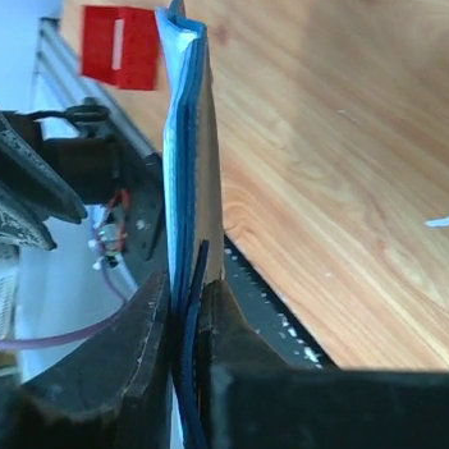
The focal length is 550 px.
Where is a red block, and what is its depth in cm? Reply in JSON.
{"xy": [120, 42], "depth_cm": 44.1}
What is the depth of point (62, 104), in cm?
66.3
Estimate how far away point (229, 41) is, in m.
0.36
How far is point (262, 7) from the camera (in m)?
0.33
